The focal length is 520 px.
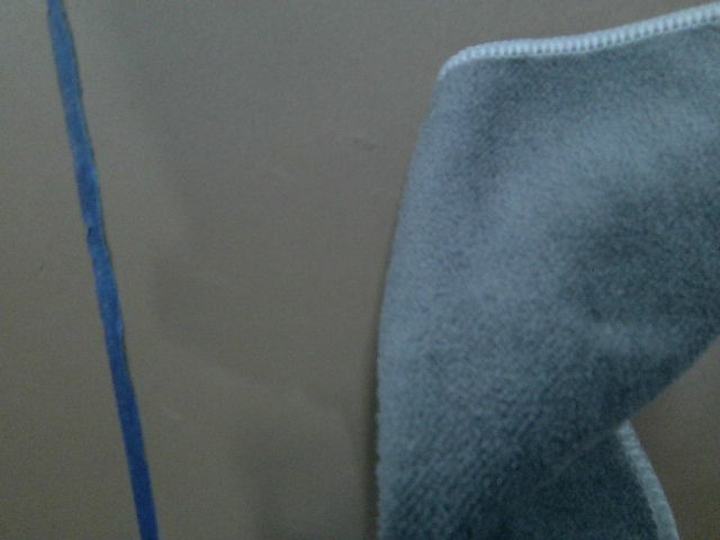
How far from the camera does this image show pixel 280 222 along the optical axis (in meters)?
0.18

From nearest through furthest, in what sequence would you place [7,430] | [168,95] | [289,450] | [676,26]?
[676,26] < [168,95] < [289,450] < [7,430]

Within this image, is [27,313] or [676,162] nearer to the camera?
[676,162]

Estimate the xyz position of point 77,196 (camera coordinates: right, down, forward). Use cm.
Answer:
(-10.8, -2.7, 19.8)

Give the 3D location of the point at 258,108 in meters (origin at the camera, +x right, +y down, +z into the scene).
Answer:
(-0.035, -0.054, 0.176)

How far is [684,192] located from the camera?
15.1 centimetres

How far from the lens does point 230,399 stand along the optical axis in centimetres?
20.4

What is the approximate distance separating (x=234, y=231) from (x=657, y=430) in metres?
0.16

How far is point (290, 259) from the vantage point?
0.610 ft

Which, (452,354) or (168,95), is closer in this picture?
(452,354)

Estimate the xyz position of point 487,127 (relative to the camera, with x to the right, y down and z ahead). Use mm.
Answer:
(39, -44, 162)

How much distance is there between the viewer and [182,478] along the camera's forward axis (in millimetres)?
216

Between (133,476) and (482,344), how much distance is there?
0.533 feet

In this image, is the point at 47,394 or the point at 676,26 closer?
the point at 676,26

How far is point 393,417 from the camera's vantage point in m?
0.16

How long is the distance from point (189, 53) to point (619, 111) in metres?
0.14

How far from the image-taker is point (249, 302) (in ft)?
0.63

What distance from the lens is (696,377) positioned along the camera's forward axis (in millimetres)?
167

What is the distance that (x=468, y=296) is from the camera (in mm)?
159

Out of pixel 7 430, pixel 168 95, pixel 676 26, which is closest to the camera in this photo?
pixel 676 26

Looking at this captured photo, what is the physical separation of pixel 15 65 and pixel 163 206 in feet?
0.25

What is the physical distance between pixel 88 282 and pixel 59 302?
17 millimetres

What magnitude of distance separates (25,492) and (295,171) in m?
0.20
